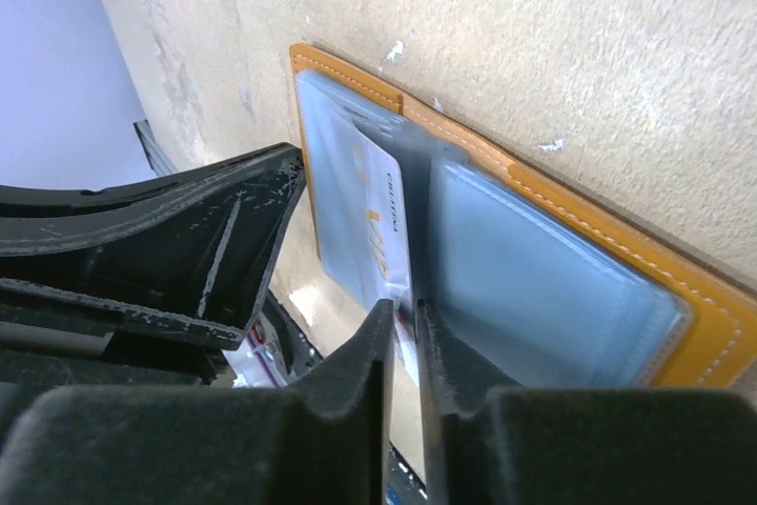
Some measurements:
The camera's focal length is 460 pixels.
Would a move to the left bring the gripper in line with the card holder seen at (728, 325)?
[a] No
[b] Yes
[a] No
